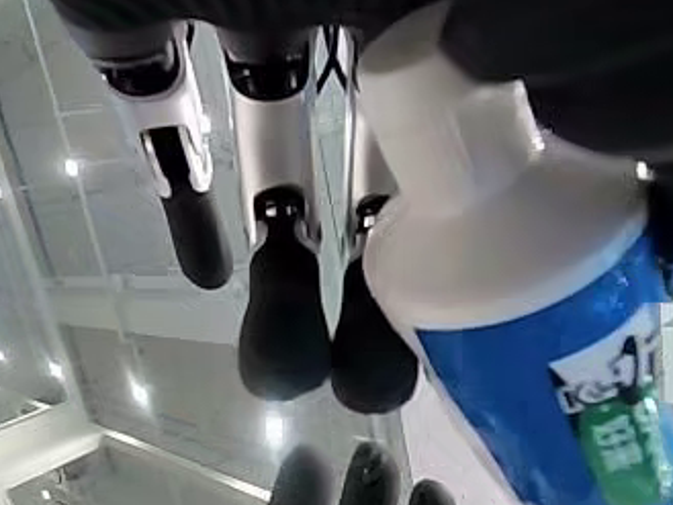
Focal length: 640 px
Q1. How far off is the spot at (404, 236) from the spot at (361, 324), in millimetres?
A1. 33

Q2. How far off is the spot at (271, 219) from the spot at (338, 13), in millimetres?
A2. 70

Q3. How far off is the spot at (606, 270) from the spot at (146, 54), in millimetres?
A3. 76

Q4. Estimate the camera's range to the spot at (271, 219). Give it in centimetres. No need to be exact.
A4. 14

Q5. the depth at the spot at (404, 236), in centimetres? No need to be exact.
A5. 8

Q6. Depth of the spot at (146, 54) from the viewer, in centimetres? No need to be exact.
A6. 10

